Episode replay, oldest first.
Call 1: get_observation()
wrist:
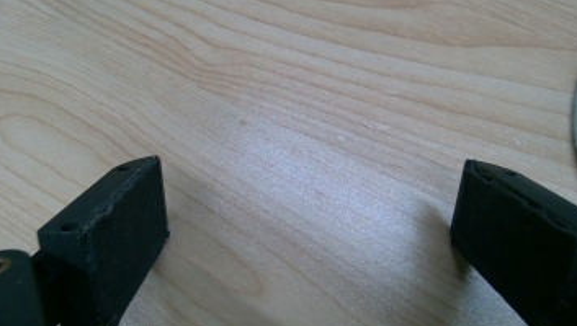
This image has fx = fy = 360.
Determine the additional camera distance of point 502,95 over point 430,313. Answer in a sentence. Subtracting the depth of point 430,313 from that of point 502,95 gives 3.3 cm.
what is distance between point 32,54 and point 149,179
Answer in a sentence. Point 32,54 and point 149,179 are 9.1 cm apart.
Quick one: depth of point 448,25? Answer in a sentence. Seen from the camera, point 448,25 lies at a depth of 14.1 cm.
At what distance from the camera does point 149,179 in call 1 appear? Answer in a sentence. The estimated depth of point 149,179 in call 1 from the camera is 8.0 cm.
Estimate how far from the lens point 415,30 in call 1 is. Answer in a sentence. Point 415,30 in call 1 lies at roughly 13.9 cm from the camera.
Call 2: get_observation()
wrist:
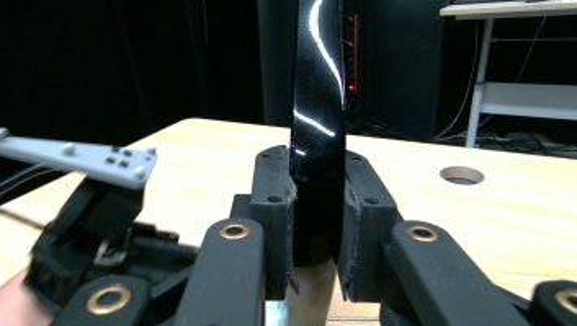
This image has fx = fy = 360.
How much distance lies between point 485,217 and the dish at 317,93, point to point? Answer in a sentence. In the real scene, point 485,217 and the dish at 317,93 are separated by 34.2 cm, point to point.
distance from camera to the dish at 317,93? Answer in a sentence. In this image, the depth of the dish at 317,93 is roughly 9.3 cm.
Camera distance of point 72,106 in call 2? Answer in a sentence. Measured from the camera, point 72,106 in call 2 is 112.5 cm away.
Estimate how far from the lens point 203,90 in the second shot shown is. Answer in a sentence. Point 203,90 in the second shot shown lies at roughly 144.3 cm from the camera.
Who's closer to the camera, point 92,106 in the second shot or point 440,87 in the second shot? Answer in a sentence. Between point 92,106 in the second shot and point 440,87 in the second shot, the lens is nearest to point 92,106 in the second shot.
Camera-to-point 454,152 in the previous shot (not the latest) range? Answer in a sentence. From the lens, point 454,152 in the previous shot (not the latest) is about 11.4 cm away.
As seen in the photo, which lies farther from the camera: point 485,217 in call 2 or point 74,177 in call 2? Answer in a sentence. Of point 485,217 in call 2 and point 74,177 in call 2, the one farther from the camera is point 74,177 in call 2.
